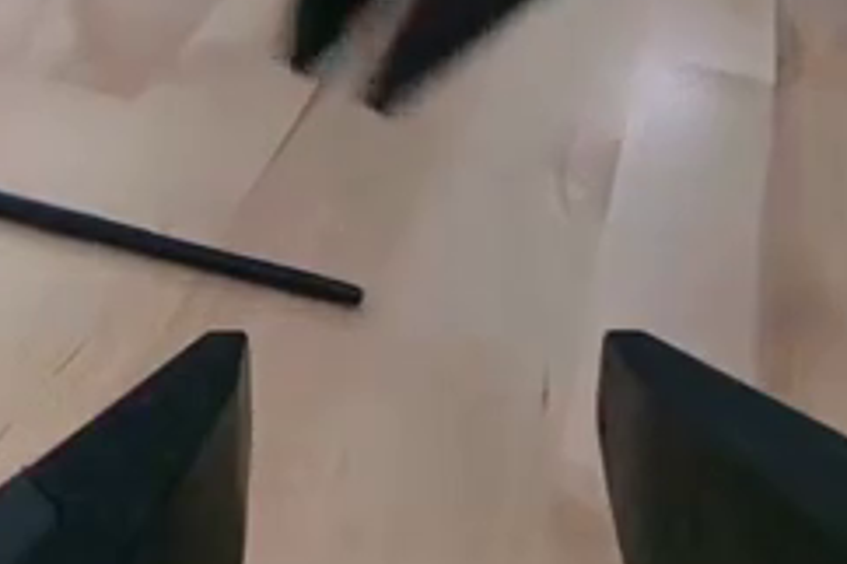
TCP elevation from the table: 106 mm
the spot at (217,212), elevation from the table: 0 mm
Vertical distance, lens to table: 187 mm
